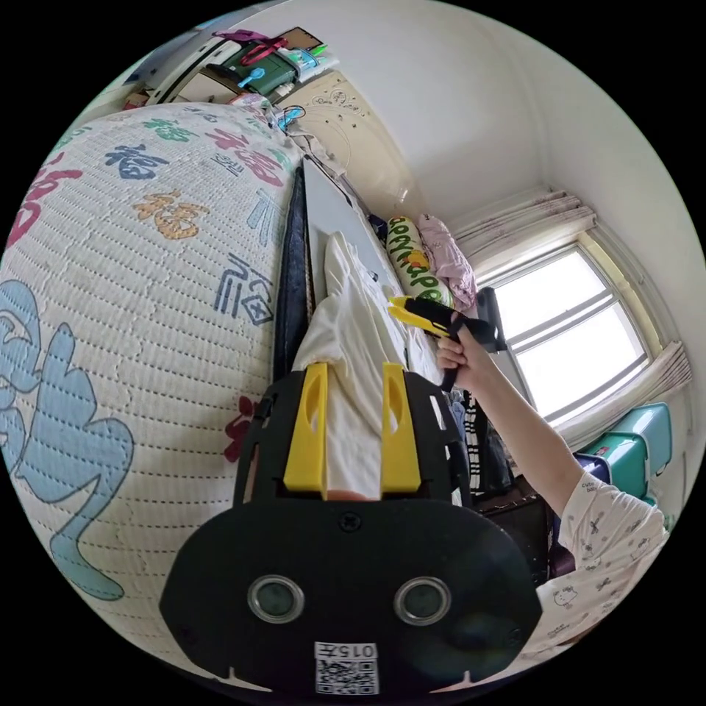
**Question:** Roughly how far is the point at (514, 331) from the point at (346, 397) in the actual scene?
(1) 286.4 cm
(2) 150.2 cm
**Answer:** (1)

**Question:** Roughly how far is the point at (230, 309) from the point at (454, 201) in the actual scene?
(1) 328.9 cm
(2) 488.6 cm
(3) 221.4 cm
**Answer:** (1)

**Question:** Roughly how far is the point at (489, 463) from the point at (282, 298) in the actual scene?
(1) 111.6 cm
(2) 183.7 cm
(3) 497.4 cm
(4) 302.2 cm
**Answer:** (1)

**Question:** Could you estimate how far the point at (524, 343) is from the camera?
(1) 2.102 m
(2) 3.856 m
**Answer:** (1)

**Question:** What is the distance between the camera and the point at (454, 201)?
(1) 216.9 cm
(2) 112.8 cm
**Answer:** (1)

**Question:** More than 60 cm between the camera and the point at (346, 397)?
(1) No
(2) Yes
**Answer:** (1)

